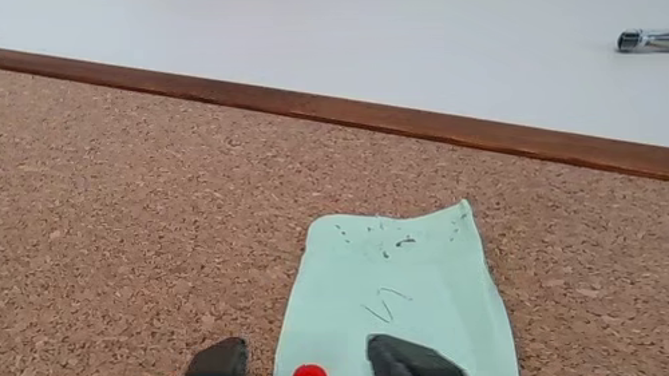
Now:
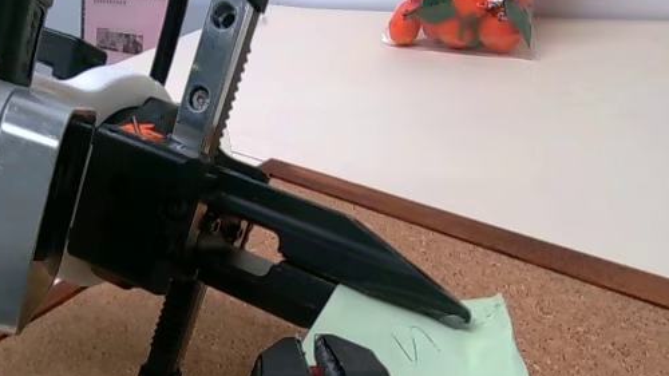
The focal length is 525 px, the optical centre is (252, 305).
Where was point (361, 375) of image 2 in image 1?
on the gripper
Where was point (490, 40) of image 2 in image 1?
out of view
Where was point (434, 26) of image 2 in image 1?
out of view
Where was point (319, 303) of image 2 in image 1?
moved
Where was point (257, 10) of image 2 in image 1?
out of view
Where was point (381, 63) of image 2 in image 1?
out of view
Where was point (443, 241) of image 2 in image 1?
[131, 97]
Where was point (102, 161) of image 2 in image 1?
out of view
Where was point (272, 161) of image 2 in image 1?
out of view
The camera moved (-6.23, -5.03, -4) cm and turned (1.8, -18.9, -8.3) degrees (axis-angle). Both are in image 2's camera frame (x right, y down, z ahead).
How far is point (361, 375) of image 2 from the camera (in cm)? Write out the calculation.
Match in image 1: it moves with the camera, so can't triangulate
Depth: about 7.7 cm
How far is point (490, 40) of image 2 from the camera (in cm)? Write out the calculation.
Match in image 1: out of view, so can't triangulate
Depth: about 48.4 cm
